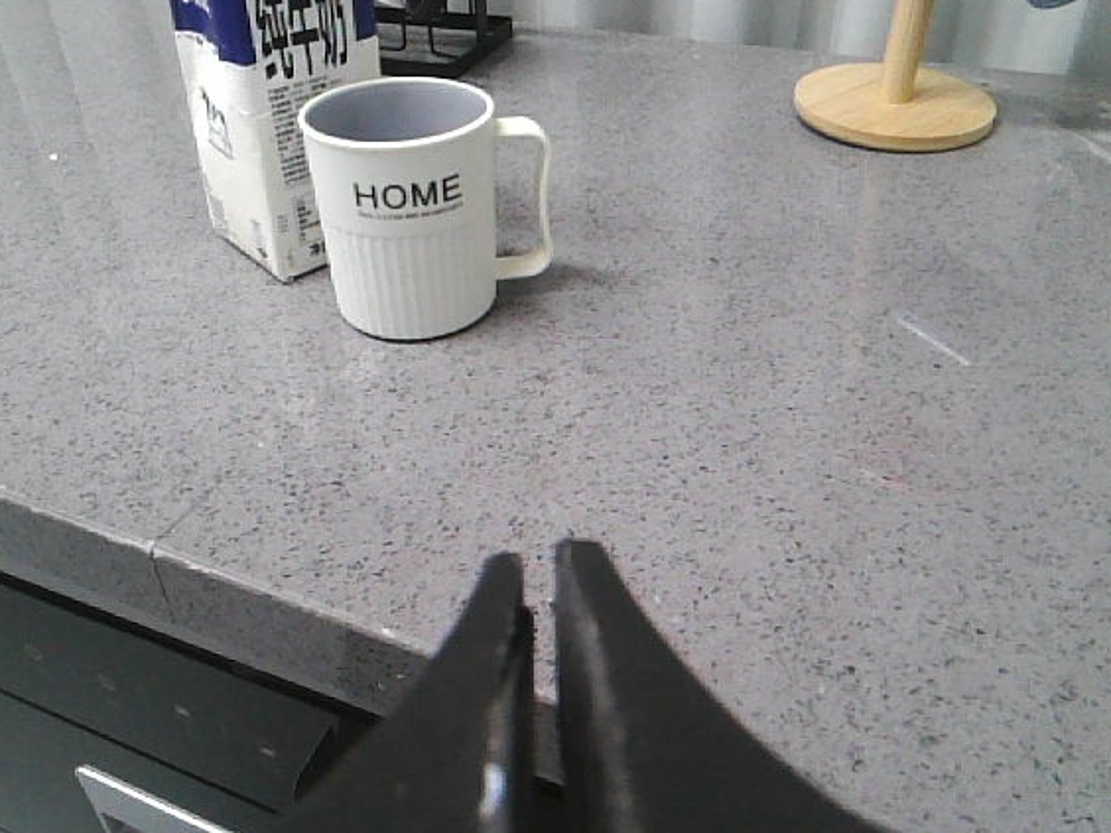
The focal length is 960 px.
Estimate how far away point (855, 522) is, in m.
0.318
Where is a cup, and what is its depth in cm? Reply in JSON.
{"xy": [402, 148], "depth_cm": 35.3}
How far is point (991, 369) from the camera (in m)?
0.387
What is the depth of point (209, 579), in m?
0.311
